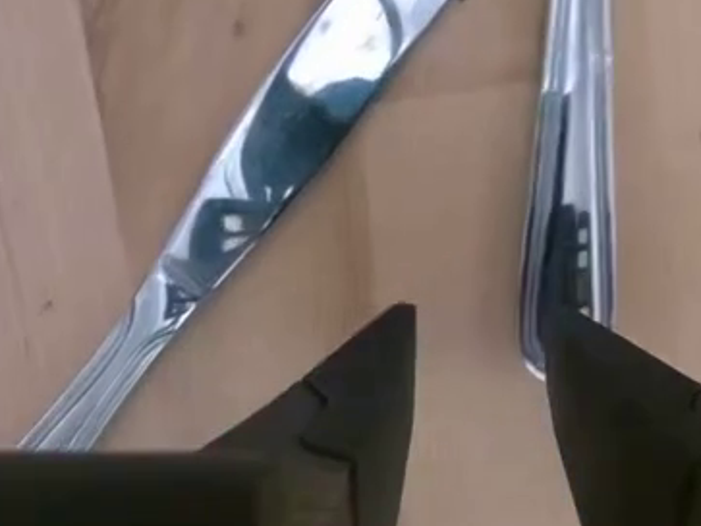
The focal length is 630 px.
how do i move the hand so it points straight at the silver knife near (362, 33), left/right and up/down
left 2.4 cm and up 4.7 cm

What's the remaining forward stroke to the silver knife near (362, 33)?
roughly 3.4 cm

